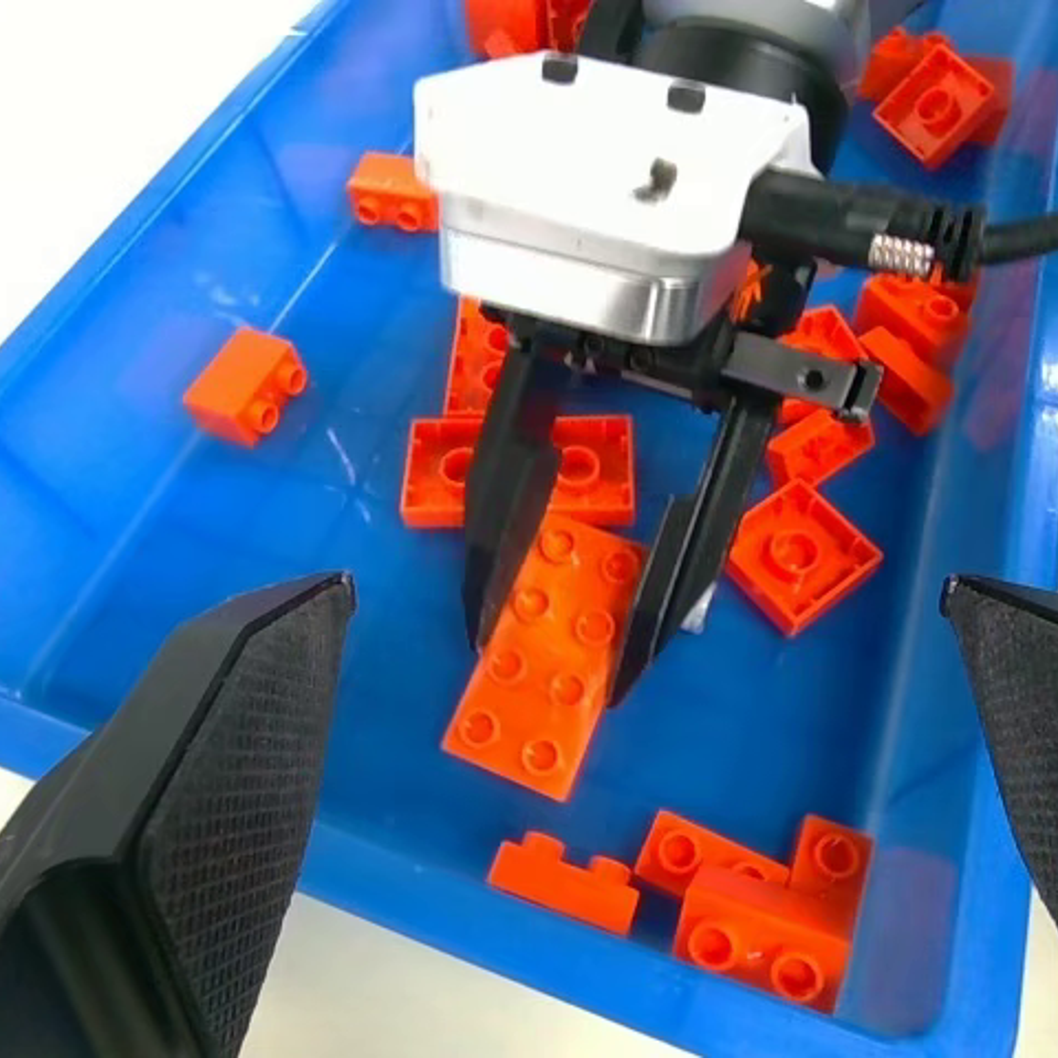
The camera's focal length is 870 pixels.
<question>What is the length of the smaller orange brick seen at <245, 386> at its widest or tallest, whichever is longer? (Unit: cm)</question>
<answer>3.3 cm</answer>
<question>From the camera, how far is the smaller orange brick seen at <245, 386>? (Unit: cm)</question>
<answer>23.7 cm</answer>
<question>Measure the width of the smaller orange brick seen at <245, 386> from the image. (Unit: cm)</question>
<answer>2.4 cm</answer>
